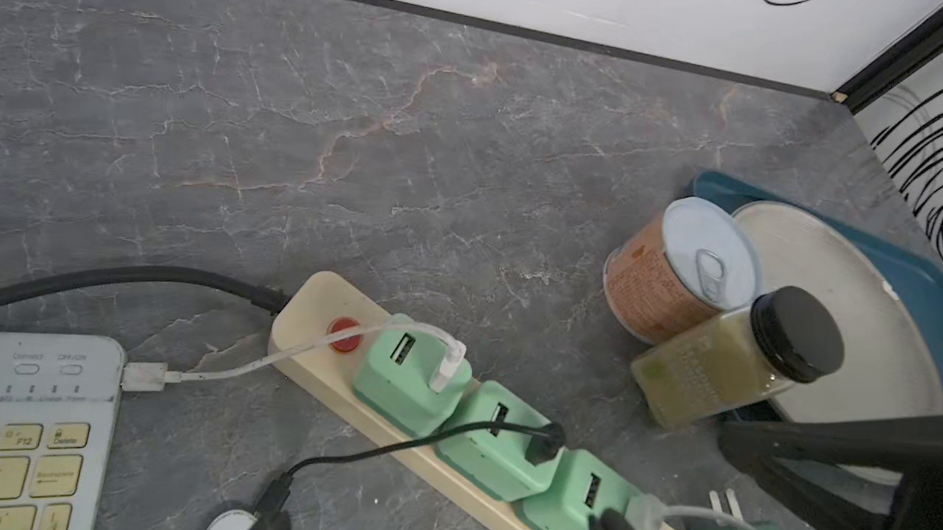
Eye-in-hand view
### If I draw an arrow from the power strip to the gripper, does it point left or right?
right

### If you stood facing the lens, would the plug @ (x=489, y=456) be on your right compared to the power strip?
no

